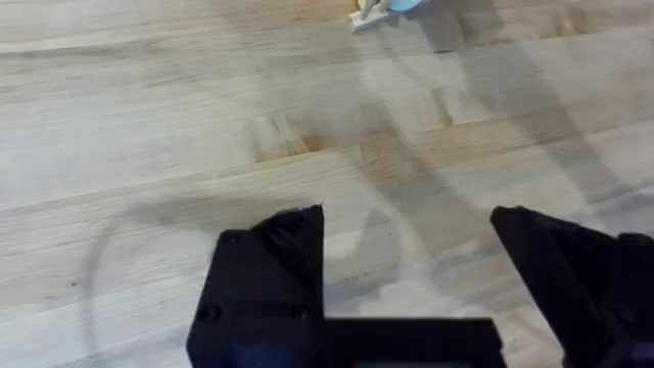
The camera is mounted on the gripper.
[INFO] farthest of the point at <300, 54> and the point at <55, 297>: point at <300, 54>
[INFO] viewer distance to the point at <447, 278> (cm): 42
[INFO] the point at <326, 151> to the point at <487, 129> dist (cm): 21
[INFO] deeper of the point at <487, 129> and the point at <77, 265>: point at <487, 129>
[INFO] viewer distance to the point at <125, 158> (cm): 35
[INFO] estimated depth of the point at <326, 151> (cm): 40
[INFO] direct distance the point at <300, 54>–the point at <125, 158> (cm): 21
